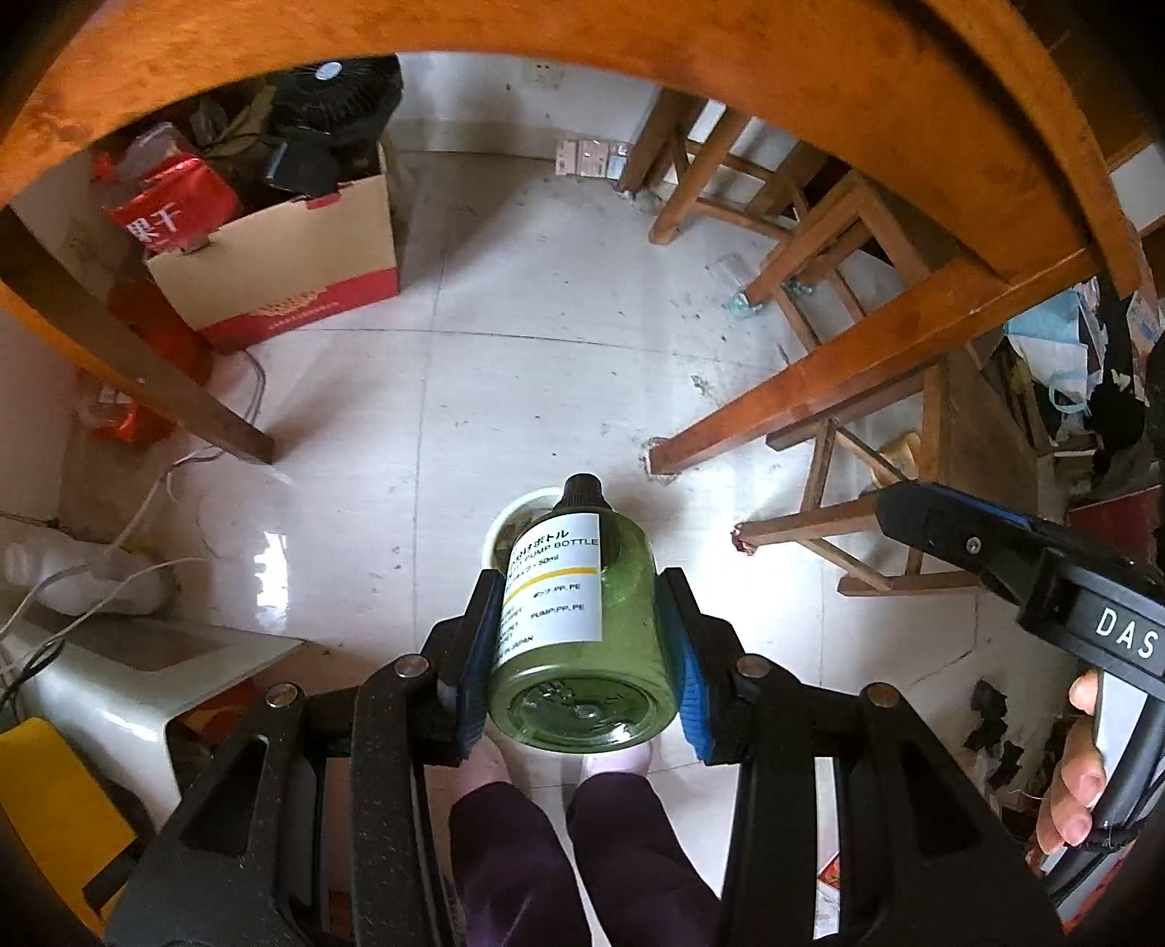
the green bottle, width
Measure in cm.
3.5 cm
